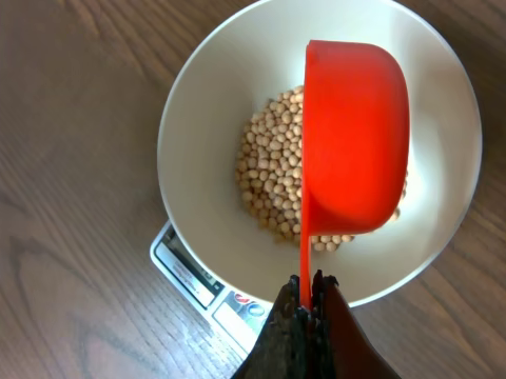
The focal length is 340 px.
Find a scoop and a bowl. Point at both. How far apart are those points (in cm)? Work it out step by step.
Scoop: pixel (355, 100), depth ≈ 9.3 cm
Bowl: pixel (245, 64), depth ≈ 21.6 cm
Gap in the image plane ≈ 7.3 cm
Depth gap = 21.6 - 9.3 = 12.3 cm
Straight-line distance = sqrt(gap in the image plane^2 + depth gap^2) = sqrt(7.3^2 + 12.3^2) = 14.3 cm
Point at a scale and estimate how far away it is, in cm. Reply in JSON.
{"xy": [235, 315], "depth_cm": 26.3}
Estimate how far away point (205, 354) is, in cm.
28.4
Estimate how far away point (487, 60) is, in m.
0.254
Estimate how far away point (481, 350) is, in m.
0.236
